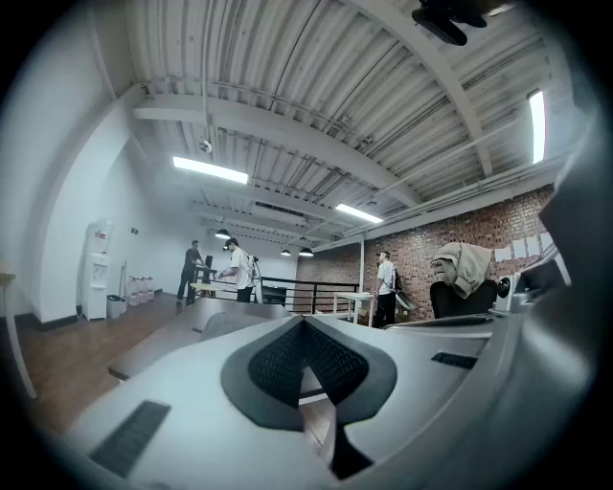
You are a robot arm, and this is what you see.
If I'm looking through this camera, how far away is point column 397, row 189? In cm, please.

Approximately 230.5 cm.

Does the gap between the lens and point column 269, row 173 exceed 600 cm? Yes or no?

No.

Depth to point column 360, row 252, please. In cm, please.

Approximately 467.9 cm.

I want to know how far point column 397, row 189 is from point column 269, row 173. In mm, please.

Approximately 2515 mm.

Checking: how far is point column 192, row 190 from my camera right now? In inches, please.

Approximately 137.0 in.

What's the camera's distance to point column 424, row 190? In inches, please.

Approximately 103.4 in.

